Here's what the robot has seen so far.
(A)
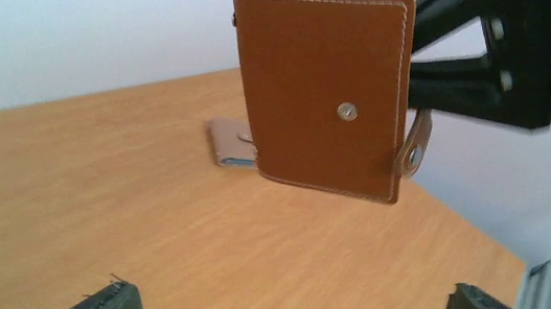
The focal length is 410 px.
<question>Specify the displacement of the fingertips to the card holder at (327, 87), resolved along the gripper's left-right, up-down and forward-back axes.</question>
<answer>right: 0.013 metres, then up: 0.025 metres, then forward: 0.098 metres</answer>
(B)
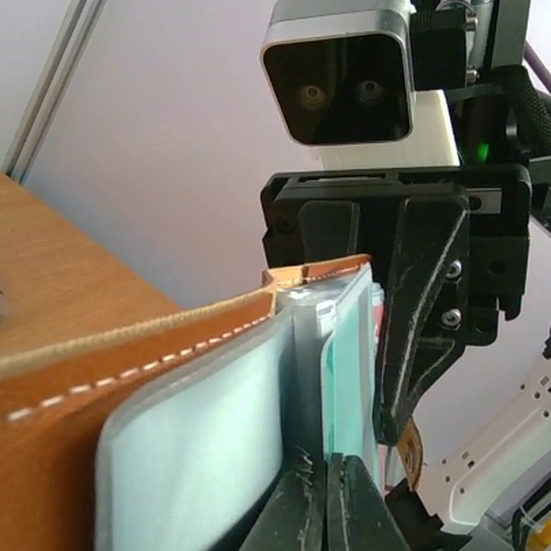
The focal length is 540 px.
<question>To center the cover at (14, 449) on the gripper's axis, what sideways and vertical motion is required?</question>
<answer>left: 0.028 metres, then up: 0.038 metres</answer>
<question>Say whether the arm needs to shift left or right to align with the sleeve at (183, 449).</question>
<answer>left</answer>
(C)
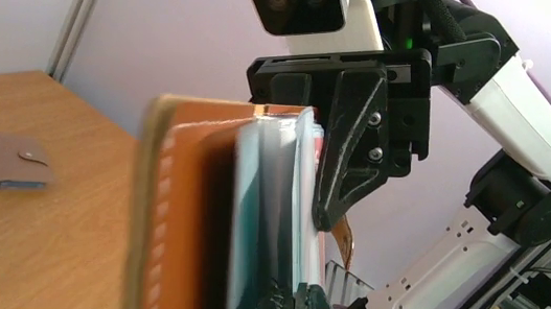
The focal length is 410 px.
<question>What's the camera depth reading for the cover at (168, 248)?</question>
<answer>about 0.073 metres</answer>
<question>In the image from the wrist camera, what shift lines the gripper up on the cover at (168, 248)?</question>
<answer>left: 0.022 metres, then up: 0.026 metres</answer>
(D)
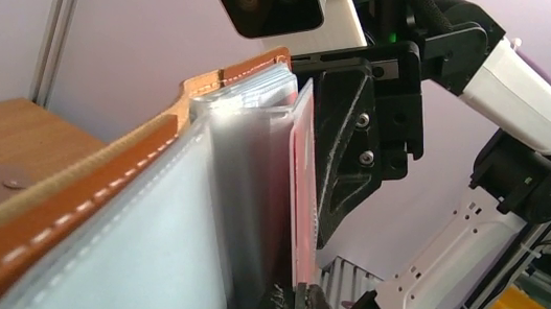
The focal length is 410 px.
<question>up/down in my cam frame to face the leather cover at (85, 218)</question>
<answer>up</answer>
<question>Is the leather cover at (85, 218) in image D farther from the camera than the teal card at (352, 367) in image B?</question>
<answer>nope</answer>
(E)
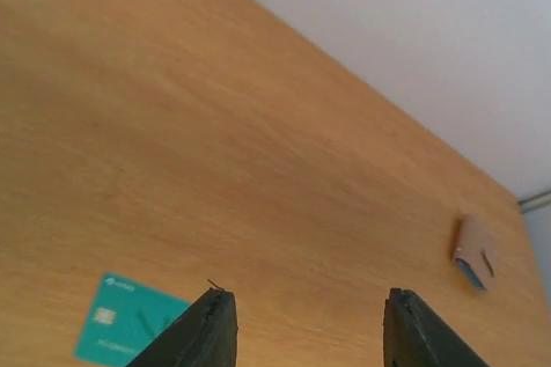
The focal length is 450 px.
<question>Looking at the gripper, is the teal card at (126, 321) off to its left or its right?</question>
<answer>left</answer>
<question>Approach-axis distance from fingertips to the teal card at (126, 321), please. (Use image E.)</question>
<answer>about 0.140 metres</answer>
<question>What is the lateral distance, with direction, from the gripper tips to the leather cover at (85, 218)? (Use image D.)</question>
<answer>left: 0.029 metres</answer>
